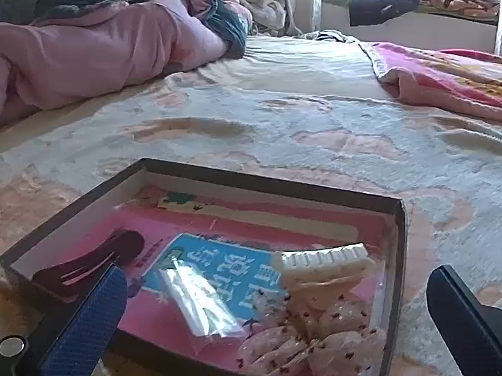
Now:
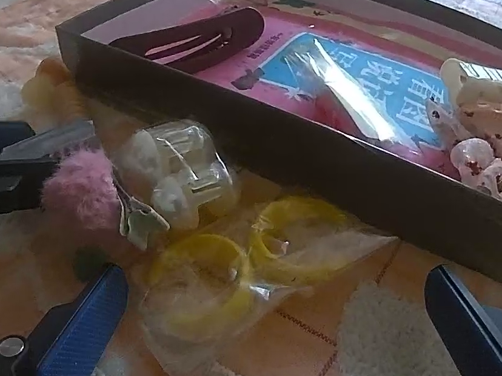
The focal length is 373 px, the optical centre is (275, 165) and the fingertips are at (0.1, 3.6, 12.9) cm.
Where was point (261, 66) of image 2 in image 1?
[144, 275]
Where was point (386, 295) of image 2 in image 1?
out of view
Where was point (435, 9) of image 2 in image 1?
[293, 187]
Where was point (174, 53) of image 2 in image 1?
[79, 274]
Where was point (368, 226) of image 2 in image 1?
out of view
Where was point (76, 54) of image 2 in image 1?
[14, 279]
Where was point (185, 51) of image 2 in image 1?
[86, 271]
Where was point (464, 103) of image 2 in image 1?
[287, 287]
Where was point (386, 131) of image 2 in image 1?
[220, 324]
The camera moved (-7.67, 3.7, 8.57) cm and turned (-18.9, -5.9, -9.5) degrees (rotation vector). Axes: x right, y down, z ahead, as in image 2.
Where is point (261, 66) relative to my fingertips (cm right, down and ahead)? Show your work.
Match in image 1: (144, 275)
Lens distortion: too large to triangulate
Depth by eye ≈ 22.8 cm
Right of the camera ≈ -0.9 cm
Down from the camera ≈ -6.2 cm
Offset = (right, down, depth) - fingertips = (-0.9, -6.2, 22.8) - (0.1, 3.6, 12.9) = (-1.0, -9.8, 9.9) cm
Between the fingers? no
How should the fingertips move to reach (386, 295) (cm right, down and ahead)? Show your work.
Match in image 1: out of view, so can't triangulate
Depth by eye ≈ 12.2 cm
Right of the camera ≈ 3.9 cm
Down from the camera ≈ 4.6 cm
Offset = (right, down, depth) - fingertips = (3.9, 4.6, 12.2) - (0.1, 3.6, 12.9) = (3.8, 1.0, -0.7) cm
Between the fingers? maybe
